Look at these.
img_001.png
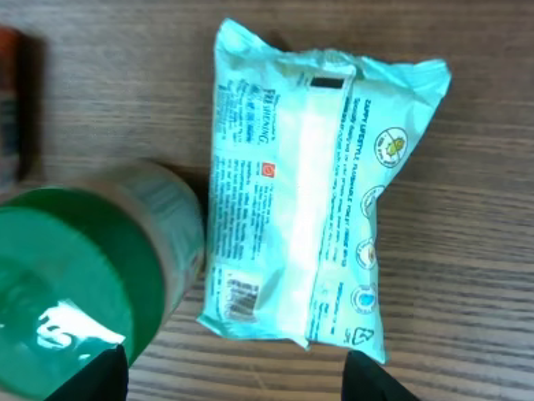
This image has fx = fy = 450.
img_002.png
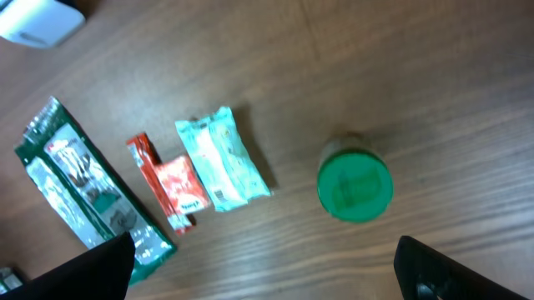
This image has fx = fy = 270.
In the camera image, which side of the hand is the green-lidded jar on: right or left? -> Right.
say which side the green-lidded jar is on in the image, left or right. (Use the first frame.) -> Left.
